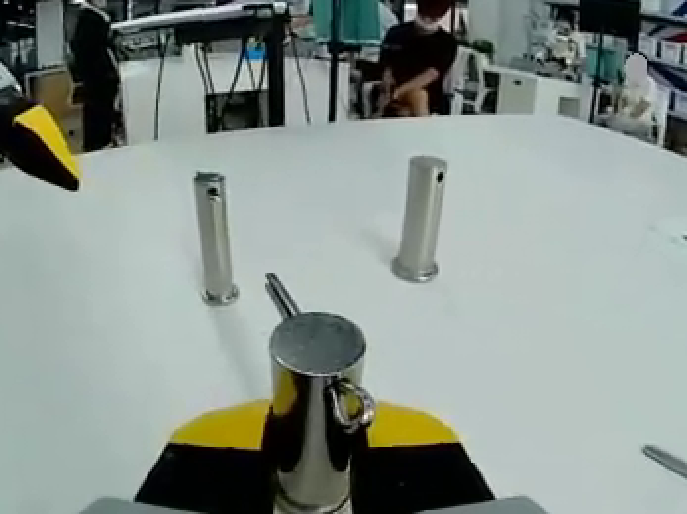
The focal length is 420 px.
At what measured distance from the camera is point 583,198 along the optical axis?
1.211 feet

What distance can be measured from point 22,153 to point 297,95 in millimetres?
2052

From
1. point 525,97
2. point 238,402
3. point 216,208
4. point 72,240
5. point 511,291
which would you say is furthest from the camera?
point 525,97

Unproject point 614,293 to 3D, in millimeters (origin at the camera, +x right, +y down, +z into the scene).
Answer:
(169, 26, 222)

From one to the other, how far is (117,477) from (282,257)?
158 mm

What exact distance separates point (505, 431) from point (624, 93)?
4287 millimetres

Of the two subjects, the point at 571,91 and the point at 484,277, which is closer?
the point at 484,277

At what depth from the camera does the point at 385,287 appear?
22.2 cm

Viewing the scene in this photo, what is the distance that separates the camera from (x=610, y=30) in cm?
273.2

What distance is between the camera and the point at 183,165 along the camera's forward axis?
1.307 ft

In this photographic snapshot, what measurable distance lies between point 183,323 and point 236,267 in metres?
0.055

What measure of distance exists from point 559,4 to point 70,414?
6166 mm

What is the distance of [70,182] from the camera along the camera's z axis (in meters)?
0.159

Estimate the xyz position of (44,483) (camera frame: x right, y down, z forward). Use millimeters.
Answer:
(-94, 78, 97)

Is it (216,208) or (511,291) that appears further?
(511,291)

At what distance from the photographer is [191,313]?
19.1cm

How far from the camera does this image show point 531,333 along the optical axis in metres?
0.190

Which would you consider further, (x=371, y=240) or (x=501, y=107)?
(x=501, y=107)

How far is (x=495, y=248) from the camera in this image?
269 millimetres

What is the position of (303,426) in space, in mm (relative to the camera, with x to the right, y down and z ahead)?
(-8, 38, 88)

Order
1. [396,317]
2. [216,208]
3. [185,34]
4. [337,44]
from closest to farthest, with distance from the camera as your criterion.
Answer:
[216,208] < [396,317] < [185,34] < [337,44]

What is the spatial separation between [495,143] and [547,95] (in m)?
3.099

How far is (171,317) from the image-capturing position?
18.6 centimetres
